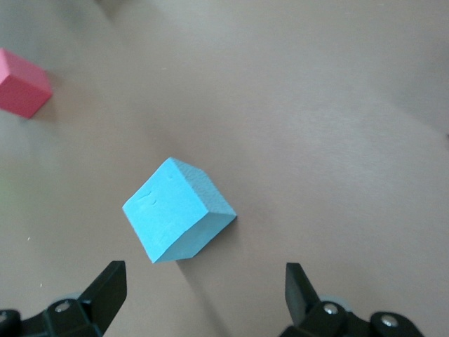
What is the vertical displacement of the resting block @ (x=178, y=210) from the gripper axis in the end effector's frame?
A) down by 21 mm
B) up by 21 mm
B
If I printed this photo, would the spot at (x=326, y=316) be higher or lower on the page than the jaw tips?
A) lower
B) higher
A
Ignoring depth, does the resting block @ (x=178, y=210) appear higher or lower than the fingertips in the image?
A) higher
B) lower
A
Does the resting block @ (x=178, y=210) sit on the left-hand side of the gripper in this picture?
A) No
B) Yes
B
